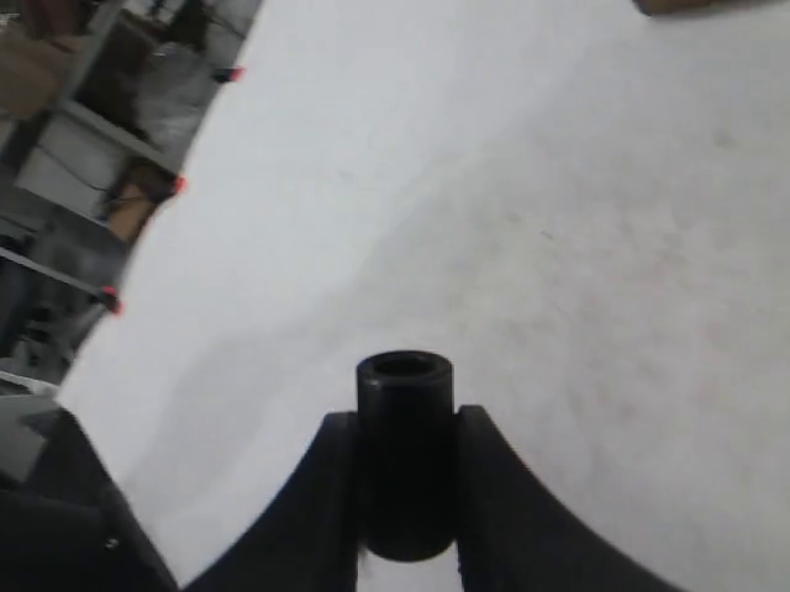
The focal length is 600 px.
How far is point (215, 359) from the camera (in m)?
0.427
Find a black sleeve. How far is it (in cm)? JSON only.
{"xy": [405, 384], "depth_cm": 10.3}
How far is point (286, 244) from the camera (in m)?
0.423
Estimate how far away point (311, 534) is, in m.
0.077
